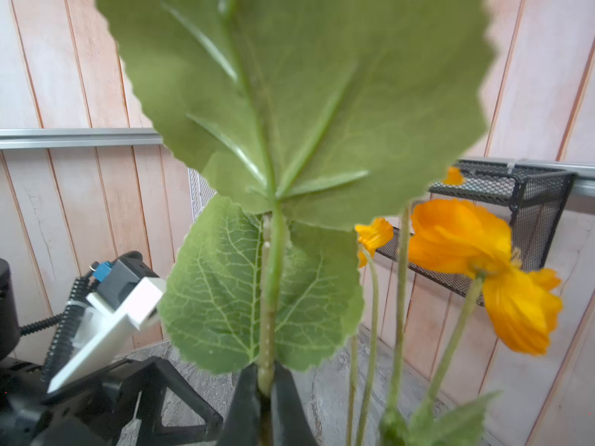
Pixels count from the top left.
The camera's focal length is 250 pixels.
### Estimate the depth separation of pixel (111, 246) relative to pixel (72, 300). Give it in inches. Number only.
12.6

### What is the direct line distance between pixel (111, 246) and pixel (444, 303) (inches)? Number only.
26.3

### What's the depth of pixel (518, 82) in this frame (inches)? Number only.
14.9

### quick check: pixel (61, 210) or pixel (112, 250) closer to cam?
pixel (61, 210)

### If I'm looking through this camera, how far away is pixel (444, 303) (inches)? Number only.
19.6

### Estimate how far from the lens pixel (460, 363) is. Give it in inches. Number only.
19.2

### In the actual world, pixel (460, 363) is how far from pixel (61, 210) (inches)? Number only.
30.8

